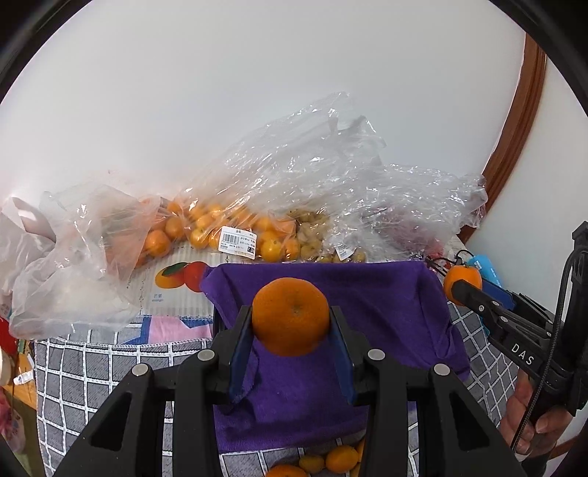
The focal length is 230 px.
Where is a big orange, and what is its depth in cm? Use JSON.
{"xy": [290, 320], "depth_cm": 9.8}
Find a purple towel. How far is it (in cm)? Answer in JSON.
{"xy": [293, 403], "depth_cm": 20.1}
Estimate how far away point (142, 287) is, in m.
0.255
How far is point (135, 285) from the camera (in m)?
0.254
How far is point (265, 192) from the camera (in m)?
0.298
